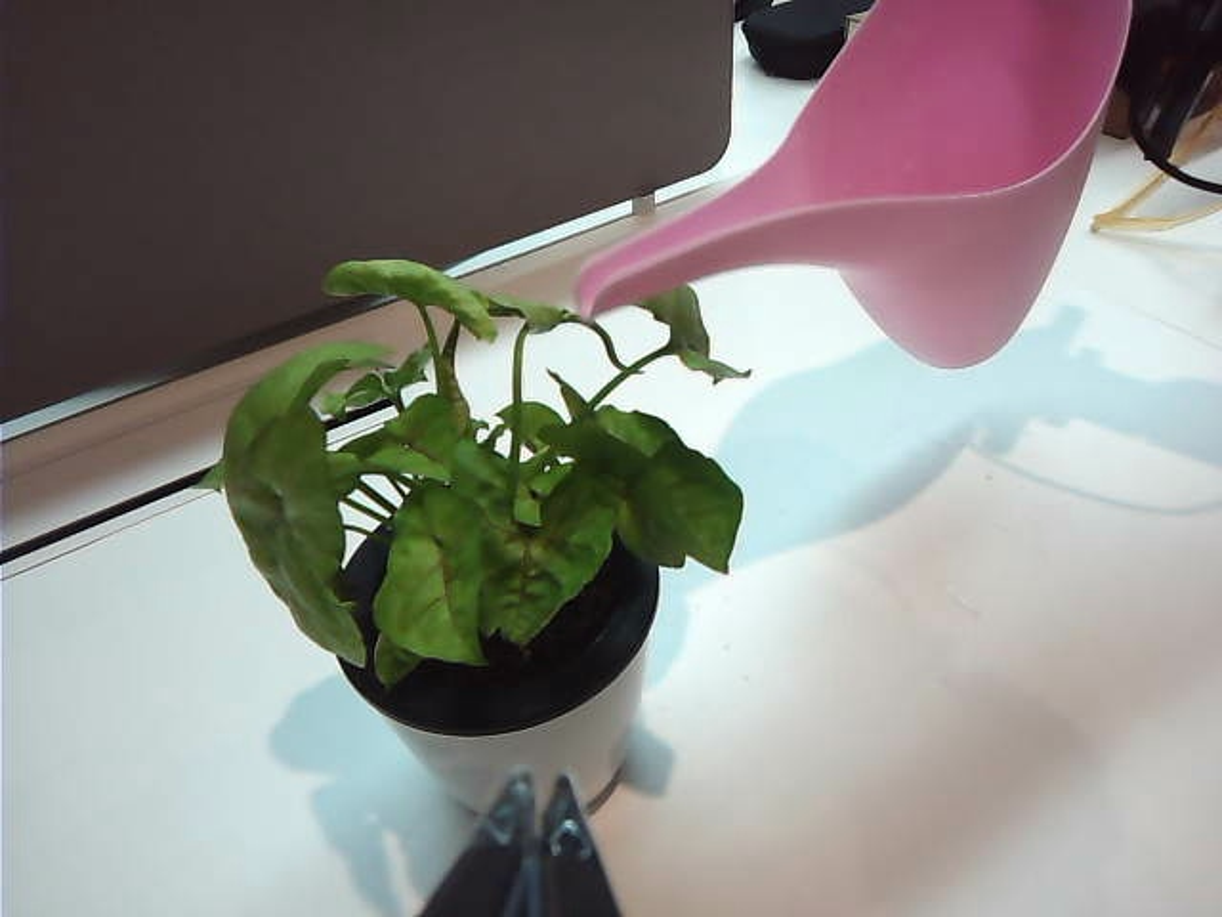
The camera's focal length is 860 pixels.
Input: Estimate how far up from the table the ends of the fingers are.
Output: The drop is 30.9 centimetres.
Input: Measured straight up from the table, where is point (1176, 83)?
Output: It's 24.8 centimetres up.
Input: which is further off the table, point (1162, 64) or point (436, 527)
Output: Point (1162, 64) is higher.
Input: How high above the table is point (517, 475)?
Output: Its height is 21.0 centimetres.
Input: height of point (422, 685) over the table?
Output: It's 12.8 centimetres up.
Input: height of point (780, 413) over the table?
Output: Its height is 0.0 centimetres.
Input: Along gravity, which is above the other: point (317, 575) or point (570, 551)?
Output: Point (317, 575) is higher.
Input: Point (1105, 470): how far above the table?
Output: Its height is 0.0 centimetres.
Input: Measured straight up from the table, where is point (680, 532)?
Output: It's 19.2 centimetres up.
